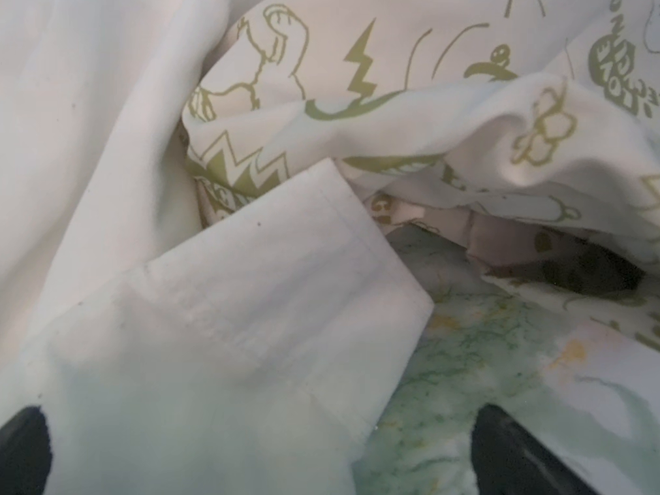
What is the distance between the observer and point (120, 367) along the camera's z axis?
0.370 ft

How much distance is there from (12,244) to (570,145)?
0.474 ft

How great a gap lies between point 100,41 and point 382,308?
0.126m

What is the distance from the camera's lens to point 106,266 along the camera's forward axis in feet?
0.359

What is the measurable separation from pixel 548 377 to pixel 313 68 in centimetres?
15.1

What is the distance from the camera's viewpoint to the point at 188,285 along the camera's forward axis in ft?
0.372

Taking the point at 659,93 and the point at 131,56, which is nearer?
the point at 131,56

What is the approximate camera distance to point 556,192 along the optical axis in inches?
4.19

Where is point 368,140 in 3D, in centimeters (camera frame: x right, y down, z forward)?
(0.9, -2.4, 10.3)

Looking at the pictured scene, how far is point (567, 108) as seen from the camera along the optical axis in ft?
0.308

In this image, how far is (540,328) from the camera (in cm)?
21.3

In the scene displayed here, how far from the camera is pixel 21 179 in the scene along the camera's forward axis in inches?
4.52

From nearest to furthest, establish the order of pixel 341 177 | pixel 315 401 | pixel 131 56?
pixel 341 177 < pixel 131 56 < pixel 315 401

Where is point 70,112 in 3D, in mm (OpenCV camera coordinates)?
(-80, -39, 119)

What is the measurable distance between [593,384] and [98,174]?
0.201m

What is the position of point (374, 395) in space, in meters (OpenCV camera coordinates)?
(0.014, 0.047, 0.167)

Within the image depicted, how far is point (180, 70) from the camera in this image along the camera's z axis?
0.401 ft

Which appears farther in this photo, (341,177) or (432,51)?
(432,51)

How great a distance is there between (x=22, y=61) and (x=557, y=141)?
0.527 feet

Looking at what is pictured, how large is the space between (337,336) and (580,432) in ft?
0.339

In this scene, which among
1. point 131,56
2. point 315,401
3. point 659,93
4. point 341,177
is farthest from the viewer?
point 659,93

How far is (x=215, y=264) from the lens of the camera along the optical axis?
11.2 centimetres
